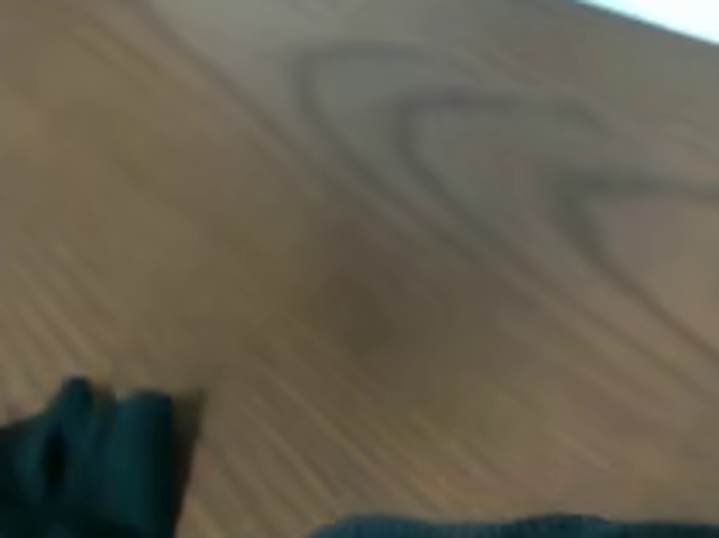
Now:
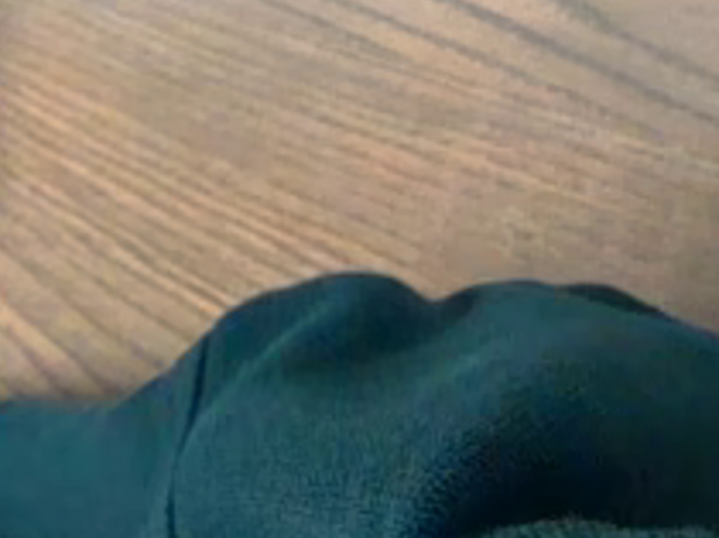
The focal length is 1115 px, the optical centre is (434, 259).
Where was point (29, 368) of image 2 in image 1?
out of view
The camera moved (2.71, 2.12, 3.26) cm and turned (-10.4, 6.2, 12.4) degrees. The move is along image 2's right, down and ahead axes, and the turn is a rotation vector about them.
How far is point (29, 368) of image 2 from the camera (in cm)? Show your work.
In image 1: out of view, so can't triangulate
Depth ~ 36.9 cm
